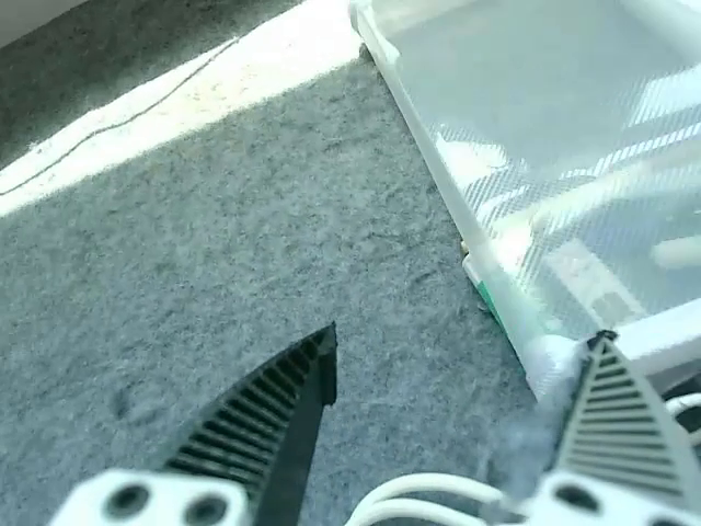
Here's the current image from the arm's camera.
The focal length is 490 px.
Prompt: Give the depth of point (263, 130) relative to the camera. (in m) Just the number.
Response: 0.271

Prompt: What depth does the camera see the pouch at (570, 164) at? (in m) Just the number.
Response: 0.213

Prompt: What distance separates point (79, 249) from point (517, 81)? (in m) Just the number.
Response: 0.246

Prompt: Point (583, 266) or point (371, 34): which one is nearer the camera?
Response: point (583, 266)

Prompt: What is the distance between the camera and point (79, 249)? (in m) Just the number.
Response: 0.274

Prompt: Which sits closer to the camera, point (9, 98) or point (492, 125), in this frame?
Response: point (492, 125)

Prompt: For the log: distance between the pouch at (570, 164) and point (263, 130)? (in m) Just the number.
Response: 0.157

